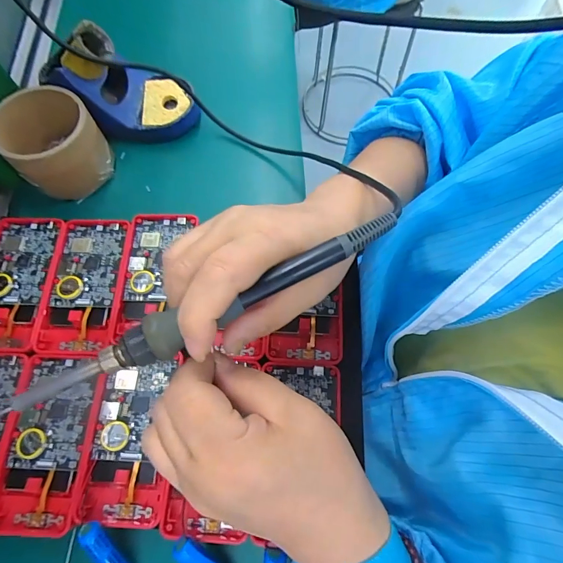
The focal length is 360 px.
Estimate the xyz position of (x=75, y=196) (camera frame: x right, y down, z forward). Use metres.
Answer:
(-0.207, -0.085, 0.361)

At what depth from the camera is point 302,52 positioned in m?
1.19

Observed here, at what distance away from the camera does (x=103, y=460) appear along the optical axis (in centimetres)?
26.4

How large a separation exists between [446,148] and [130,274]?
0.28m

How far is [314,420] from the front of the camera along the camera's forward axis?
17.4 centimetres

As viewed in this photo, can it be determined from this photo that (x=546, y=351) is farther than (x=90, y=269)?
No

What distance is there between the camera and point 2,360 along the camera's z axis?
0.958ft

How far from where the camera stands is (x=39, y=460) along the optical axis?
0.27 m

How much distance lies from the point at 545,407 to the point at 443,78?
0.808ft

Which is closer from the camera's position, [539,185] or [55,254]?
[539,185]

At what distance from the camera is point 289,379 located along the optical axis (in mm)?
285

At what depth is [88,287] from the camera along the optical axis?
31.2 cm

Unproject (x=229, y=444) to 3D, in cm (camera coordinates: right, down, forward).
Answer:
(-2.2, 6.8, 15.1)

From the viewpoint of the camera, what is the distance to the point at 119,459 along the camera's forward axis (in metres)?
0.26

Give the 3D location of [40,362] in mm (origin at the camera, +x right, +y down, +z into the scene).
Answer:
(-195, 66, 291)

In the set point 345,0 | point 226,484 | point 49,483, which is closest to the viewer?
point 226,484

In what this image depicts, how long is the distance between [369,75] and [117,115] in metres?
1.23

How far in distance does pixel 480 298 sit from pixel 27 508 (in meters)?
0.33

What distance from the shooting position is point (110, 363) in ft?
0.55

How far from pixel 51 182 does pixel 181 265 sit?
0.24 m

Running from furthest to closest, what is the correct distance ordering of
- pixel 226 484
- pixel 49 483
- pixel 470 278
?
pixel 49 483 > pixel 470 278 > pixel 226 484

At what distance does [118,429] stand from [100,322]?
0.09m

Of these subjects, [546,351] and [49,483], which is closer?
[546,351]
